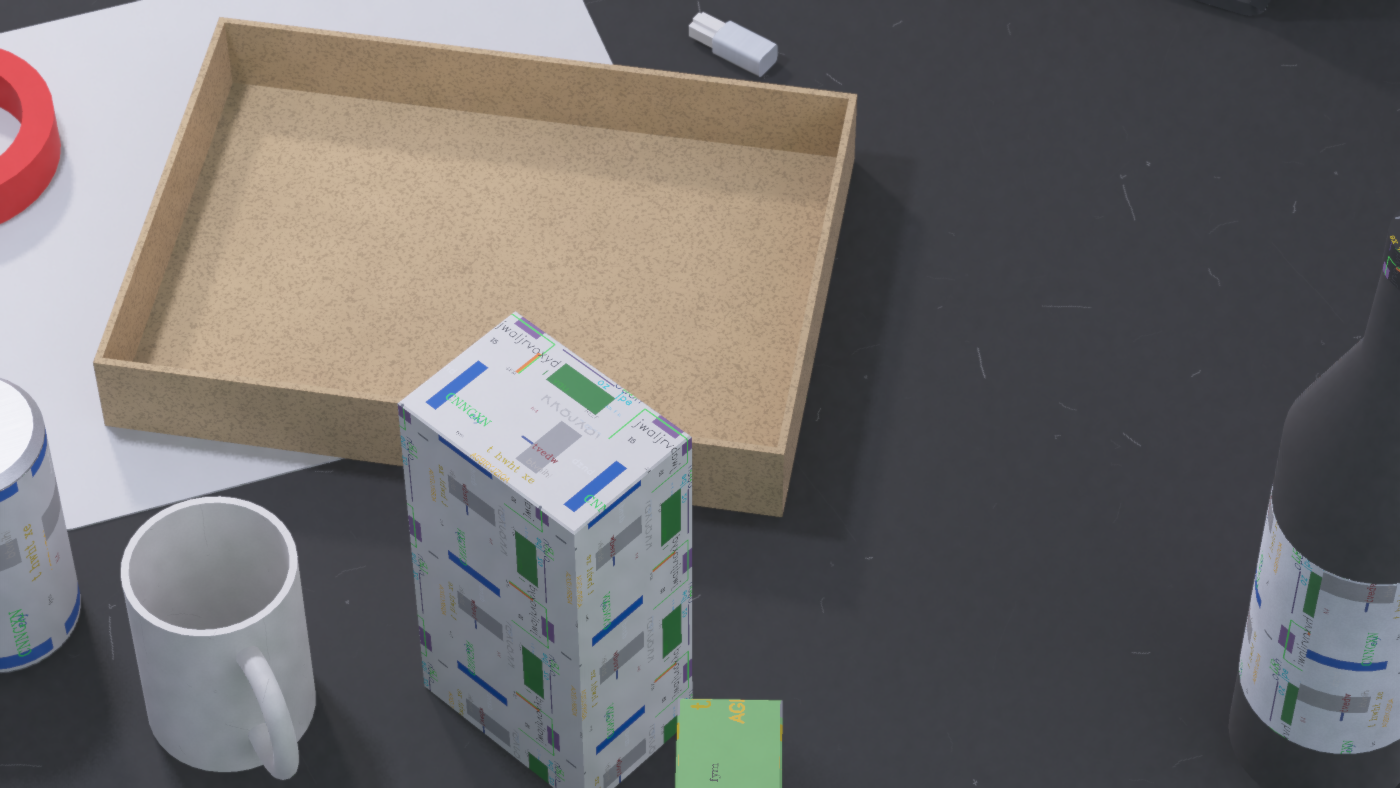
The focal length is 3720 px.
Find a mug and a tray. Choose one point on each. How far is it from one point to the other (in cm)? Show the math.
Mug: at (233, 670), depth ~ 146.2 cm
Tray: at (466, 218), depth ~ 170.5 cm
Offset in the image plane ~ 20.4 cm
Depth offset = 170.5 - 146.2 = 24.3 cm
Total distance = sqrt(offset in the image plane**2 + depth offset**2) = sqrt(20.4**2 + 24.3**2) = 31.7 cm
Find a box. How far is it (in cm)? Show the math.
Position in the image: (550, 555)
Edge pixels: (411, 549), (691, 549)
Span in pixels = 691 - 411 = 280 px
Physical span ~ 11.3 cm
Depth = focal length * physical span / span in pixels = 3720 * 11.3 / 280 = 150.1 cm
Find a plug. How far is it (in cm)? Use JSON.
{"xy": [734, 43], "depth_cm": 176.8}
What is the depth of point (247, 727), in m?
1.492
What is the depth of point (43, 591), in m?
1.516
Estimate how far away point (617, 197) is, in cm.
171.4
